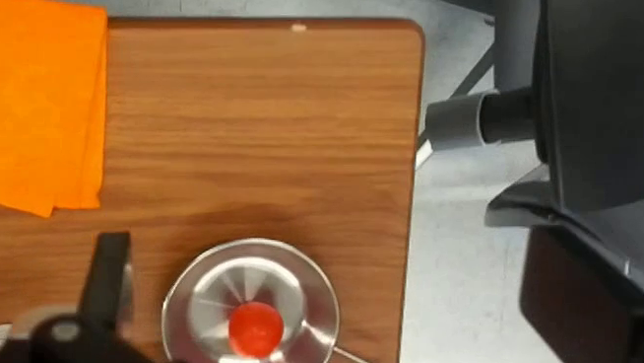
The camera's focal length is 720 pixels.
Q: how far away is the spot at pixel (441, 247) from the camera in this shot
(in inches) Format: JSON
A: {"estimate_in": 55.0}
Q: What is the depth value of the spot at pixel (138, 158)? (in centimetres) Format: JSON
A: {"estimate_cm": 52.2}
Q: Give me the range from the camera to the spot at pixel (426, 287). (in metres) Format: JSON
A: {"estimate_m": 1.413}
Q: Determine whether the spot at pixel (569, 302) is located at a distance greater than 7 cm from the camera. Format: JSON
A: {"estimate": true}
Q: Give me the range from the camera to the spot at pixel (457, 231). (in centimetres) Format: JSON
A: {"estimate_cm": 139.4}
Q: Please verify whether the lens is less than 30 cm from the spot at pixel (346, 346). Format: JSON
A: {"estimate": false}
